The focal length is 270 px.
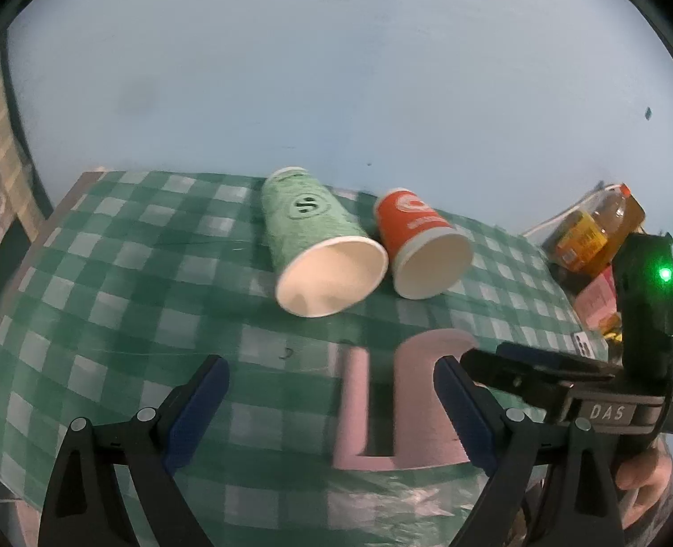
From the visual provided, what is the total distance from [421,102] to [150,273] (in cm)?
34.8

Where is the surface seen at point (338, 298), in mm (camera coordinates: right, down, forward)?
(2, 22, 243)

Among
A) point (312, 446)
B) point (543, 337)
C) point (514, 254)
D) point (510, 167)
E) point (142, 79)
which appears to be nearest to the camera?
point (312, 446)

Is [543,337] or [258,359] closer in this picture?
[258,359]

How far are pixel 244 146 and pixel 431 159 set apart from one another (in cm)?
24.9

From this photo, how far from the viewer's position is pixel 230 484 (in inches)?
5.17

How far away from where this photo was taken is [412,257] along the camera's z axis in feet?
0.791

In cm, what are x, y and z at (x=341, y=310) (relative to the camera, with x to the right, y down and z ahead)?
(0.5, 3.4, 24.8)

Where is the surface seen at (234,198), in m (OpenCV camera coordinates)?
(-0.118, -0.088, 0.297)

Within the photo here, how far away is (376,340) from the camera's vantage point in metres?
0.240

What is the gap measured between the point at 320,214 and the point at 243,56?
205 millimetres

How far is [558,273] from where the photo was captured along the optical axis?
1.398 feet

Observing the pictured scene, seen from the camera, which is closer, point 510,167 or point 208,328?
point 208,328

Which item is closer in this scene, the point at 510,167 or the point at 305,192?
the point at 305,192

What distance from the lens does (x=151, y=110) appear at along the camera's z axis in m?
0.229

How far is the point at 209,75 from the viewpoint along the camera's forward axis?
218mm

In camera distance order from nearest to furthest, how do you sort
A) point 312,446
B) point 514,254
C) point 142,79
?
point 312,446 < point 142,79 < point 514,254

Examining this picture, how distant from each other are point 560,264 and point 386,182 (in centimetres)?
46.3

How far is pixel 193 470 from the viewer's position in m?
0.128

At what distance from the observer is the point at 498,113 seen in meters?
0.281

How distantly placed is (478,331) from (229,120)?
0.384 meters

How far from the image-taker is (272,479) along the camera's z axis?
0.469 feet

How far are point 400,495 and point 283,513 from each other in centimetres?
9.0
